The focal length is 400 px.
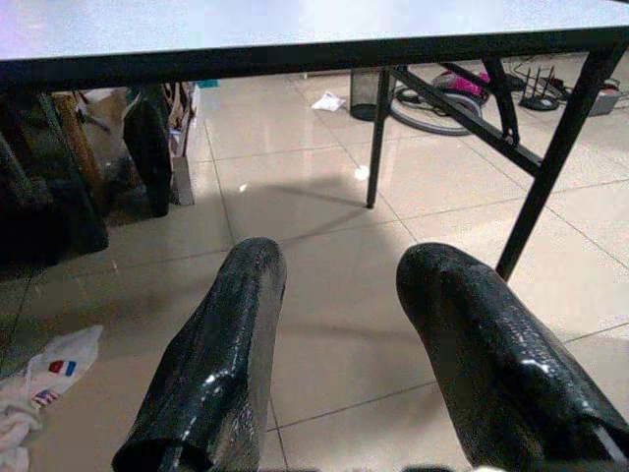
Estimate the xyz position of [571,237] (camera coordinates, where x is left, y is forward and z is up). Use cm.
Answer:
(-77.2, 119.1, -1.8)

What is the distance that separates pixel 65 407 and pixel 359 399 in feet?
1.928

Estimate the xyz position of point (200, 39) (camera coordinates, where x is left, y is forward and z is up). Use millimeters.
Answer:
(96, 334, 162)

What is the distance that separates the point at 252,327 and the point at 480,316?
3.8cm

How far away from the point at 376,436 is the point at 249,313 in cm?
80.0

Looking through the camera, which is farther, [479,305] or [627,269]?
[627,269]

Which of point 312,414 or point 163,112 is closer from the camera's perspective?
point 312,414

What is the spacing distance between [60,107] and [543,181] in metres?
1.073

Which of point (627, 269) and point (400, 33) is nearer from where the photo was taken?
point (400, 33)

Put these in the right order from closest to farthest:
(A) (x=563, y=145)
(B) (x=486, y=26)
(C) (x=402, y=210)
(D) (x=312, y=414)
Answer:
(B) (x=486, y=26) < (A) (x=563, y=145) < (D) (x=312, y=414) < (C) (x=402, y=210)

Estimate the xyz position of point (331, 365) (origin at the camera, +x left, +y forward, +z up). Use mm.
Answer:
(-38, 869, -292)

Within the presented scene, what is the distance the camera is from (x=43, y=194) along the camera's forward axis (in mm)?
1078

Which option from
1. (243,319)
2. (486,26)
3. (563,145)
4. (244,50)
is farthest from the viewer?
(563,145)

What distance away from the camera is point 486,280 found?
74mm

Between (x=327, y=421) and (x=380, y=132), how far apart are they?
0.760 metres

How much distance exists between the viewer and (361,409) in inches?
31.45

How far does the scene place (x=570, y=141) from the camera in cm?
58.3

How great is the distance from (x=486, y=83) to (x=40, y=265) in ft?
3.760

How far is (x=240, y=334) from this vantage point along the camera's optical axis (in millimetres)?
63

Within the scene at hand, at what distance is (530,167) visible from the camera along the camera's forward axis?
2.125ft

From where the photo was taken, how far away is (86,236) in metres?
1.076

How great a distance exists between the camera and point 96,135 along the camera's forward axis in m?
1.093

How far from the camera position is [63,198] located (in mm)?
993
